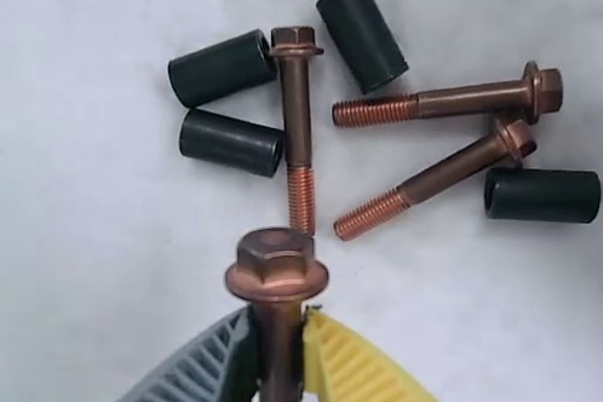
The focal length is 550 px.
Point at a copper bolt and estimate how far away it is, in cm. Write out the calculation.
Position in the image: (510, 139)
Endpoints: (370, 230), (528, 127)
Size in the image = √((528 - 370)² + (230 - 127)²) = 189 px
Real size ≈ 6.7 cm
Distance from the camera = focal length · real size / size in the image = 550 · 6.7 / 189 = 19.5 cm
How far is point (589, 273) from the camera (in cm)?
20.1
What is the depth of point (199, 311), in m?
0.233
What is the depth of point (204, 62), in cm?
19.9
